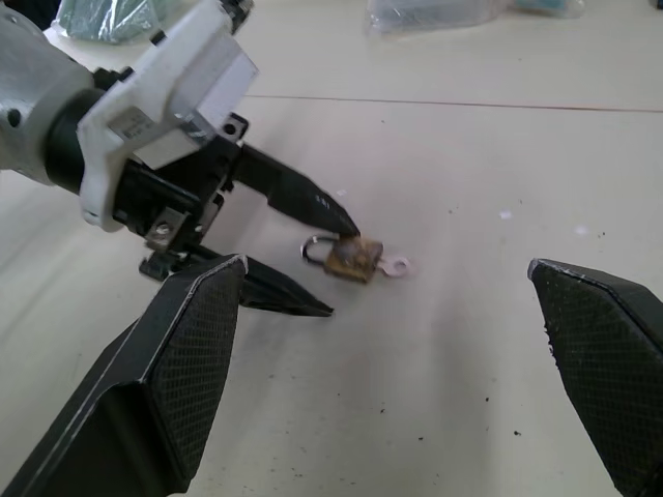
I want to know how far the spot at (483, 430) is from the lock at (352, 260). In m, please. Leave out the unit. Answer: 0.092
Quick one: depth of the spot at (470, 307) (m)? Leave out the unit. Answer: 0.179
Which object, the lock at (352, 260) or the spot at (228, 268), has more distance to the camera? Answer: lock at (352, 260)
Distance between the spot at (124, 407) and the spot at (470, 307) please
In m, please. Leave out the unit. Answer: 0.153
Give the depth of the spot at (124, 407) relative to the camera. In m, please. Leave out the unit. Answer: 0.058
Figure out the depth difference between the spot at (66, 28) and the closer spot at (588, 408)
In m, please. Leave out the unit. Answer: 0.389
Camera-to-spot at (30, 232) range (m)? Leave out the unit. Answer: 0.274
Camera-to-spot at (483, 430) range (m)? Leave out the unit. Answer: 0.143
